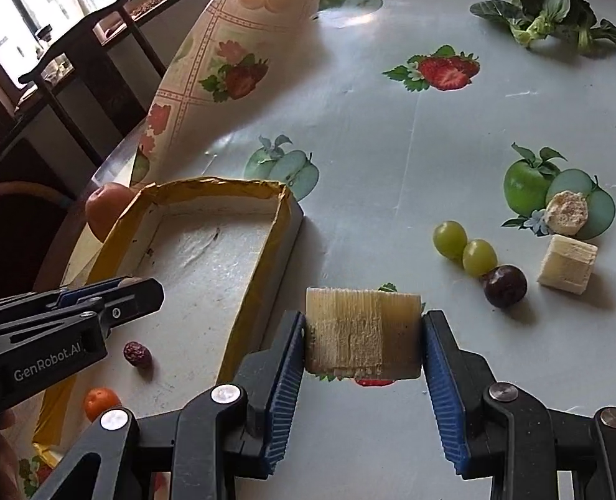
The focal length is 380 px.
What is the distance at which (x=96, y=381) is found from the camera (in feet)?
1.040

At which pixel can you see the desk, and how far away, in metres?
[414, 180], 0.299 metres

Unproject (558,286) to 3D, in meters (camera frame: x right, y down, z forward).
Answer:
(0.156, 0.026, 0.204)

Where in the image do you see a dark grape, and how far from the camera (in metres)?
[505,286], 0.211 metres

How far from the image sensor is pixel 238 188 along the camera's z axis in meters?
0.343

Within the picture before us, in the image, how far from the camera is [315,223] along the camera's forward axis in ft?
1.061

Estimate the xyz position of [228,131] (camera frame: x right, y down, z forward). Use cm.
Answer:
(-9.6, -13.7, 42.9)

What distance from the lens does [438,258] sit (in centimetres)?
26.2

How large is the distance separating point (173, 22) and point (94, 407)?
1.285 meters

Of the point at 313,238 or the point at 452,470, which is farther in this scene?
the point at 313,238

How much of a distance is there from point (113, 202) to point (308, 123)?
9.42 inches

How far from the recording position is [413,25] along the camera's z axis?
14.56 inches

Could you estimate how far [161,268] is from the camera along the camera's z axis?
0.367m

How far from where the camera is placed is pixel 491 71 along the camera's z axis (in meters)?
0.310

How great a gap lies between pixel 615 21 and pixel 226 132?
48.9cm

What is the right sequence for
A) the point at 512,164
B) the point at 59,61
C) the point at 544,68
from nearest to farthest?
the point at 512,164 < the point at 544,68 < the point at 59,61

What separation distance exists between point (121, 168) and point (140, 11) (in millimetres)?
841

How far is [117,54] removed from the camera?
3.452ft

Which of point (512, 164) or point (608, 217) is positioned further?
point (512, 164)
